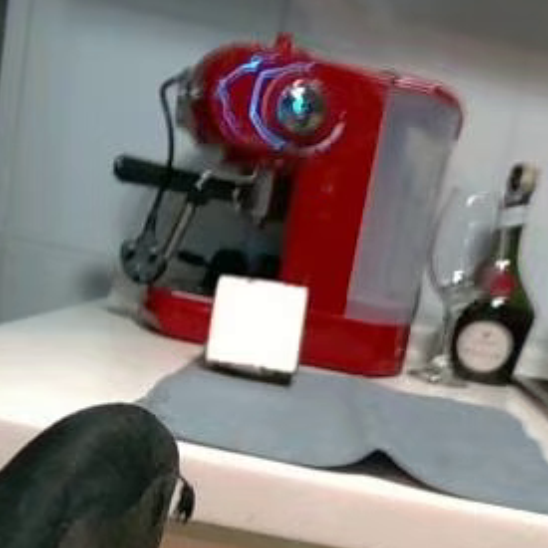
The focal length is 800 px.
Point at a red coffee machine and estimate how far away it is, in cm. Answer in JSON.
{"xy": [333, 152], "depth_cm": 74.5}
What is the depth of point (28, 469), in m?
0.075
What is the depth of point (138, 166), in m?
0.821
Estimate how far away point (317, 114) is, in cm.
73.0
